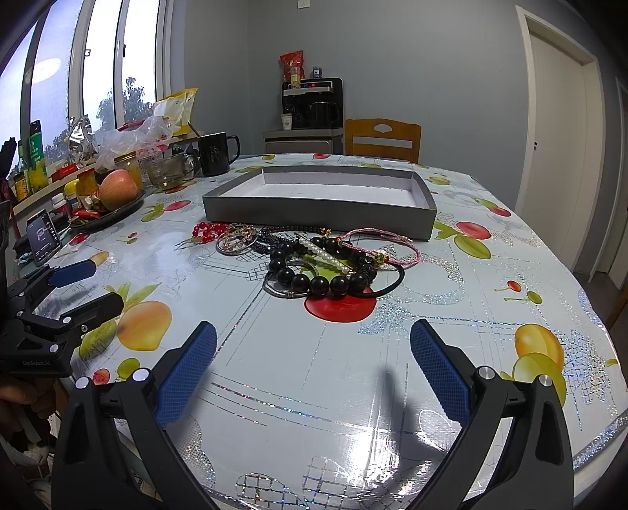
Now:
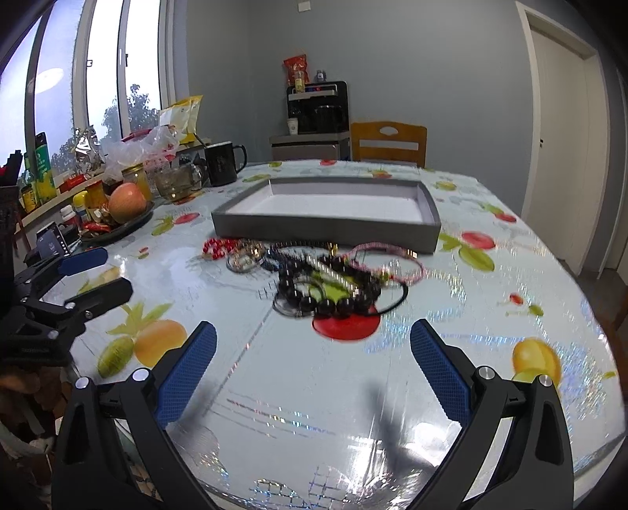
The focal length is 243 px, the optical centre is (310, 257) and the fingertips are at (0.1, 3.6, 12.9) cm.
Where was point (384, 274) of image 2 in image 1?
[379, 255]
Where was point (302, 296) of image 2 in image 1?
[294, 276]
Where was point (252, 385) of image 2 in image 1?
[241, 369]
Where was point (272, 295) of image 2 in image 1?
[263, 276]
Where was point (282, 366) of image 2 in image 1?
[272, 348]
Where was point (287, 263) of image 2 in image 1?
[279, 245]
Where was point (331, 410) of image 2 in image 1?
[325, 395]
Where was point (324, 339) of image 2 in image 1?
[318, 320]
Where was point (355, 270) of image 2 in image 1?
[349, 250]
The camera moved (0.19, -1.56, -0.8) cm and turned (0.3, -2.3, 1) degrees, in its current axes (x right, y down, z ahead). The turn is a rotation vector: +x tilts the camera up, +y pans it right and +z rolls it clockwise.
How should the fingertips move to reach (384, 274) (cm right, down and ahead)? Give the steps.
Same point in image 1: (379, 255)
Lens distortion: small
Corrected for the turn = (379, 255) rotated by (-0.3, 2.3, -1) degrees = (390, 255)
Disparity in y = 255 - 274 = -19 px
Pixels from centre = 255 - 257 = -2 px
Depth = (focal length · move down - pixels from centre · move ahead) / disparity = (243 · (-1.56) - (-2) · (-0.8)) / (-19) = (-379.08 - 1.6) / (-19) = -380.68 / (-19) = 20.0 cm
Right of the camera ≈ 6.3 cm
Down from the camera ≈ 1.5 cm
From the fingertips = (right, down, depth) - fingertips = (6.3, 1.5, 20.0) - (0.1, 3.6, 12.9) = (6.2, -2.1, 7.1) cm
Between the fingers? no
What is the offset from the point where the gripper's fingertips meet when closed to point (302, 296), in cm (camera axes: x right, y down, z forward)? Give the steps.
Same point in image 1: (294, 276)
Lens distortion: small
Corrected for the turn = (294, 276) rotated by (-0.3, 2.3, -1) degrees = (304, 277)
Disparity in y = 277 - 296 = -19 px
Pixels from centre = 277 - 257 = 20 px
Depth = (focal length · move down - pixels from centre · move ahead) / disparity = (243 · (-1.56) - 20 · (-0.8)) / (-19) = (-379.08 - (-16)) / (-19) = -363.08 / (-19) = 19.1 cm
Right of the camera = (x - centre x) · depth / focal length = (302 - 310) · 19.1 / 243 = -0.6 cm
Down from the camera = (y - centre y) · depth / focal length = (296 - 257) · 19.1 / 243 = 3.1 cm
From the fingertips = (right, down, depth) - fingertips = (-0.6, 3.1, 19.1) - (0.1, 3.6, 12.9) = (-0.7, -0.5, 6.2) cm
Between the fingers? no
